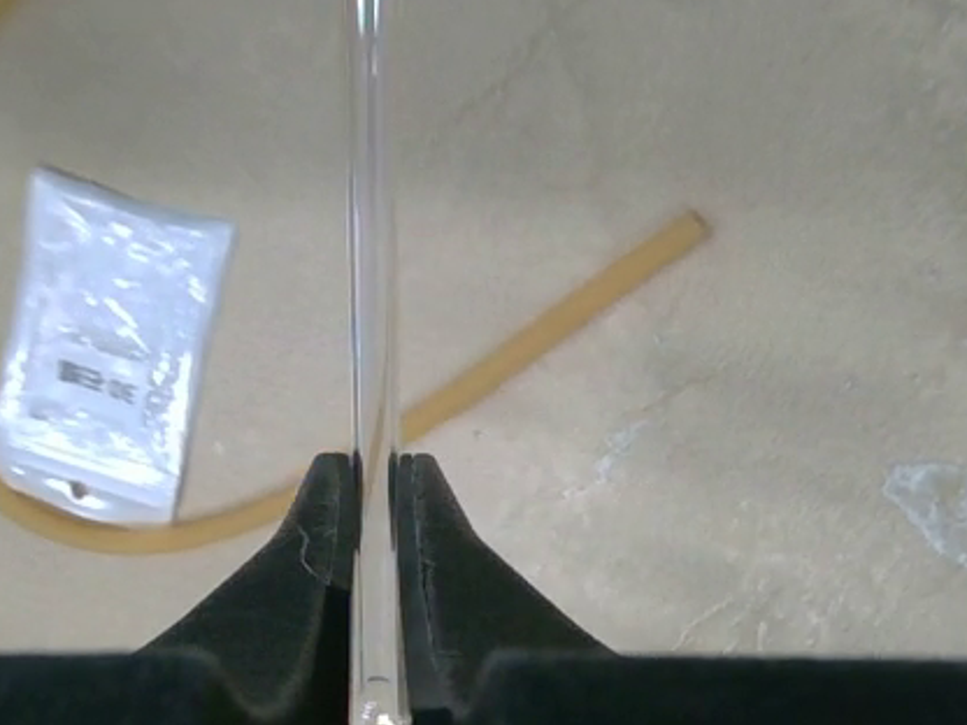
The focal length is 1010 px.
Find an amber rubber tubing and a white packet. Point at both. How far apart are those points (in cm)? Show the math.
Amber rubber tubing: at (221, 526), depth ≈ 29.2 cm
White packet: at (126, 259), depth ≈ 27.9 cm
Difference across the image ≈ 8.0 cm
Depth difference = 29.2 - 27.9 = 1.3 cm
Total distance = √(difference across the image² + depth difference²) = √(8.0² + 1.3²) = 8.1 cm
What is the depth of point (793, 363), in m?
0.249
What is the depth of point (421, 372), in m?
0.269
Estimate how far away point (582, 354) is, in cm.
25.9
